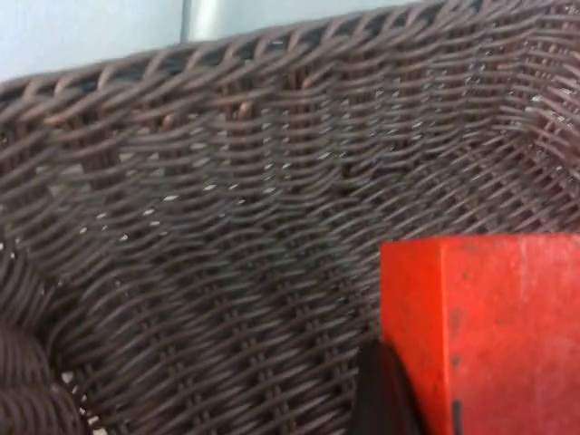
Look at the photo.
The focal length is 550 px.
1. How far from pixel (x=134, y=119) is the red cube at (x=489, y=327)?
11.6cm
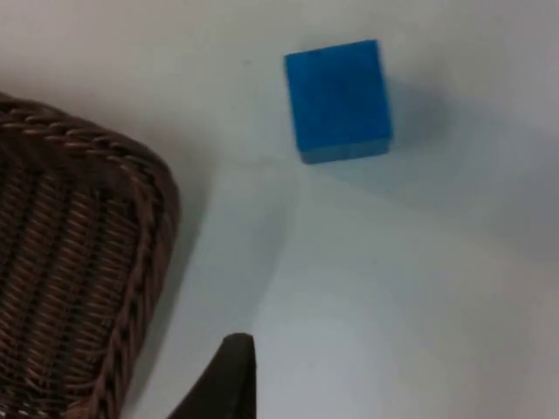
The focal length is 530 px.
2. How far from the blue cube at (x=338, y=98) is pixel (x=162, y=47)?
12.9cm
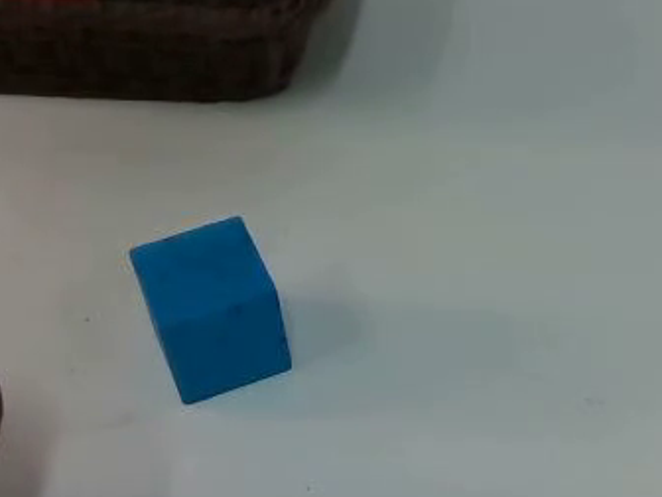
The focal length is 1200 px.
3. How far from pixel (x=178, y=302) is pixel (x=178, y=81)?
19.2cm
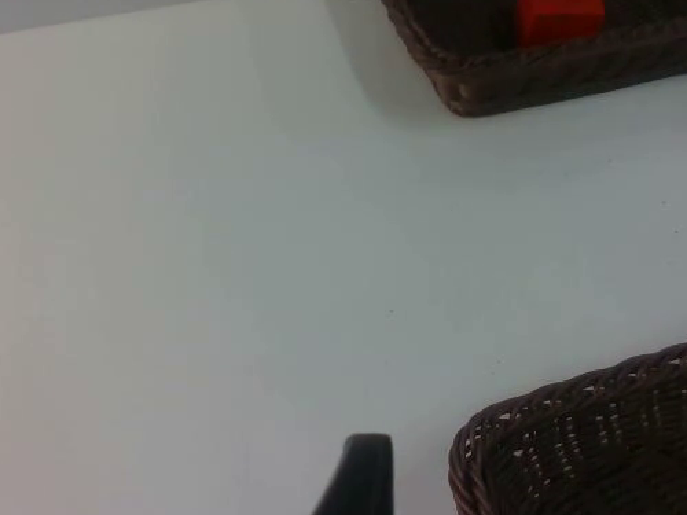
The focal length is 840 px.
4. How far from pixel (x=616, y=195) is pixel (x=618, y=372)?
18.6cm
